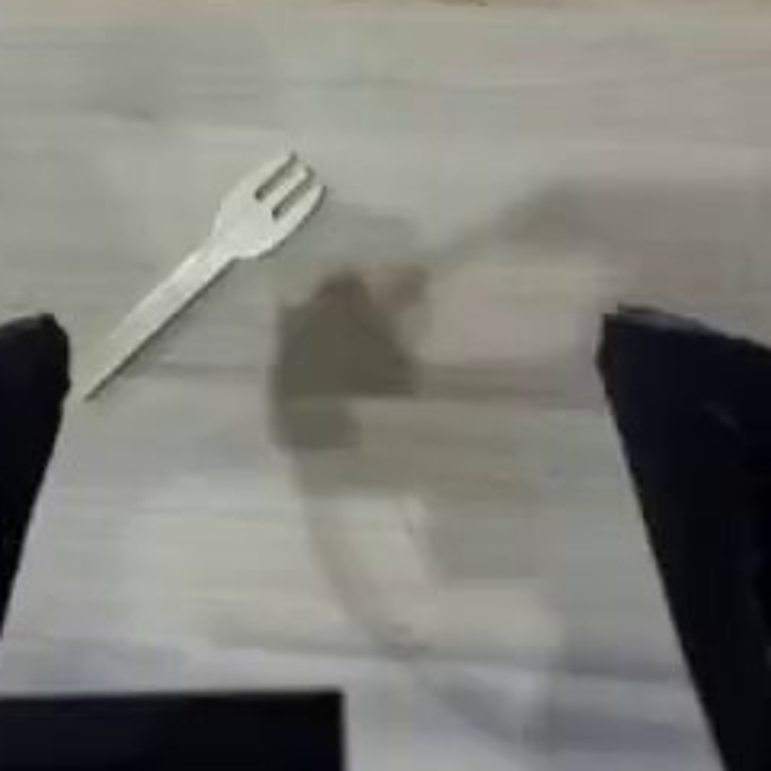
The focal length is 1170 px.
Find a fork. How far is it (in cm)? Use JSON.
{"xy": [279, 193], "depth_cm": 40.3}
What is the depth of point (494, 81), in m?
0.399
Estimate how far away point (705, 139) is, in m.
0.391
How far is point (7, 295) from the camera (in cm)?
41.6
